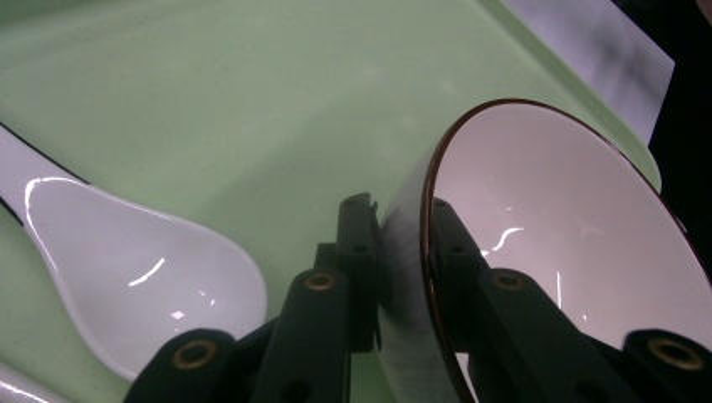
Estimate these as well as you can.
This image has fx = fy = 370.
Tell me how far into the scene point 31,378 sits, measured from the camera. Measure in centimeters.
9.5
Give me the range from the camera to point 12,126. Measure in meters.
0.116
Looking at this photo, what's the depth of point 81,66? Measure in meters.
0.133
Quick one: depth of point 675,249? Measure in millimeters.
142
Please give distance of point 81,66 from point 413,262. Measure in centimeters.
14.0
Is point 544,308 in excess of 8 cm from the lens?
no
